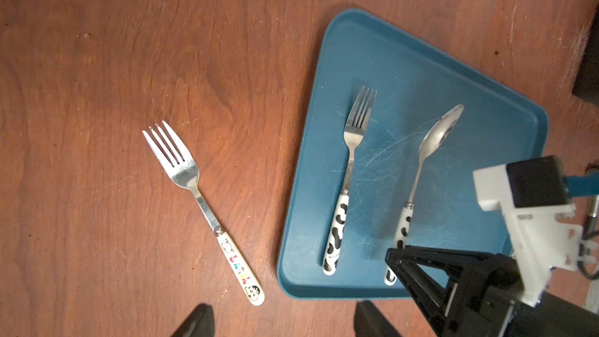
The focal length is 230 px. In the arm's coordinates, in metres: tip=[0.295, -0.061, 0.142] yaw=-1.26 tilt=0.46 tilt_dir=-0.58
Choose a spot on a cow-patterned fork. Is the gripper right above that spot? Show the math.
Cow-patterned fork: at (361, 111)
Going straight down, the gripper lands at: (238, 207)
Gap right in the picture ≈ 0.123 m
Gap up in the picture ≈ 0.082 m
Picture right, in the arm's axes = (cos(yaw), sin(yaw)) = (cos(-1.26), sin(-1.26)) = (0.306, -0.952)
Picture up, in the arm's axes = (-sin(yaw), cos(yaw)) = (0.952, 0.306)
Move = gap right · picture right + gap up · picture up = 0.123 · (0.306, -0.952) + 0.082 · (0.952, 0.306) = (0.116, -0.092) m
New position = tip + move = (0.295, -0.061) + (0.116, -0.092) = (0.411, -0.153) m
Distance to move = √(0.116² + (-0.092)²) = 0.148 m
Lined up (within 0.02 m)? 0.148 ≥ 0.02, so no
